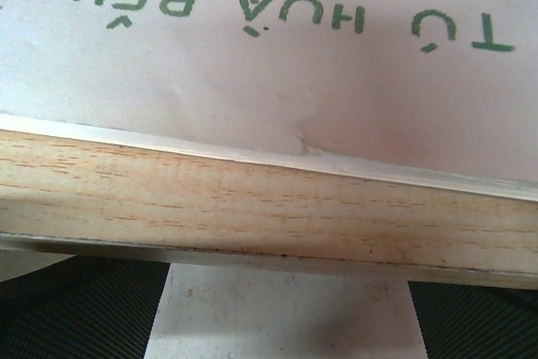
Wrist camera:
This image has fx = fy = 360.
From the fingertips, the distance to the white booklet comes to 0.10 metres.
